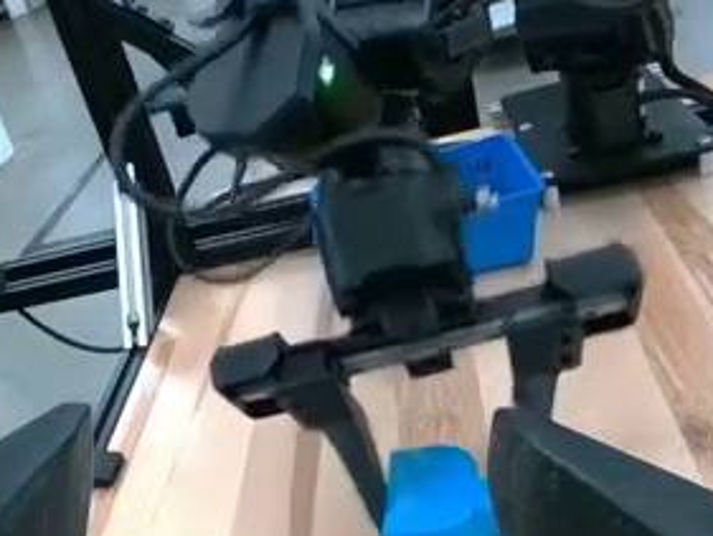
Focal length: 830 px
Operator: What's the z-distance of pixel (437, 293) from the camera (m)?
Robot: 0.344 meters
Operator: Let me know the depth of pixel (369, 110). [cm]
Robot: 35.8 centimeters
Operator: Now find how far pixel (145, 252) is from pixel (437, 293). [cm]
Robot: 37.3 centimeters
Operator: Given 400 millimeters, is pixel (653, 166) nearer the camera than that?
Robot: no
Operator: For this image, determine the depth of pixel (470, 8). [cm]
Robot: 39.9 centimeters
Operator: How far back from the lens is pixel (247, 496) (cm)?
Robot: 44.4 centimeters
